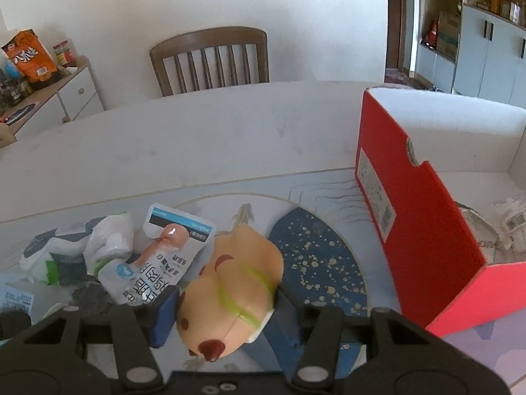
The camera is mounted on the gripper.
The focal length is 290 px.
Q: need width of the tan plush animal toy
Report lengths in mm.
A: 38
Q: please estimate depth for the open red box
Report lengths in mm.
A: 162
